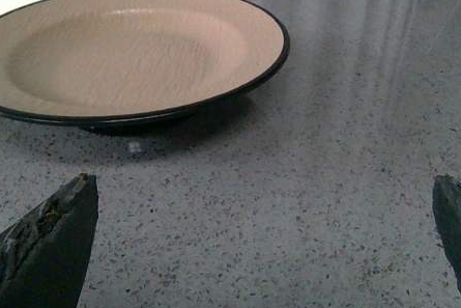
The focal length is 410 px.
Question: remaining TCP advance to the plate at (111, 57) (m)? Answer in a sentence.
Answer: For the fingertips to be even with the plate at (111, 57), the arm must advance 0.216 m.

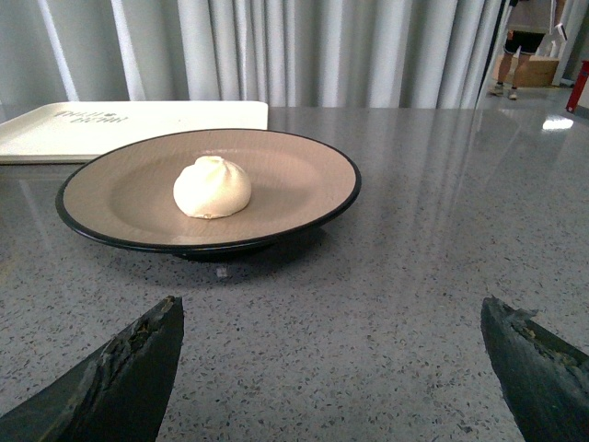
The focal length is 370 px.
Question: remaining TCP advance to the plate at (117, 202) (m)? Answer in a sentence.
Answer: For the fingertips to be even with the plate at (117, 202), the arm must advance 0.168 m.

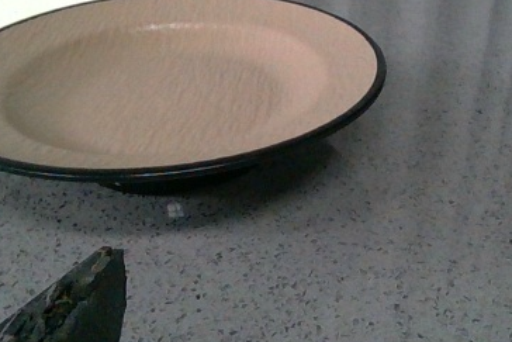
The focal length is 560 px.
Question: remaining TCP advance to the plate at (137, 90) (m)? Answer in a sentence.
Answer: For the fingertips to be even with the plate at (137, 90), the arm must advance 0.214 m.

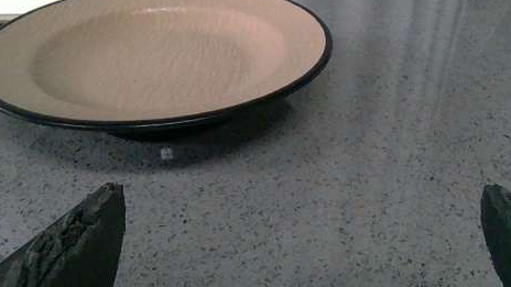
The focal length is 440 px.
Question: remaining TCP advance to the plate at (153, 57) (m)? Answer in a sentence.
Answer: For the fingertips to be even with the plate at (153, 57), the arm must advance 0.219 m.

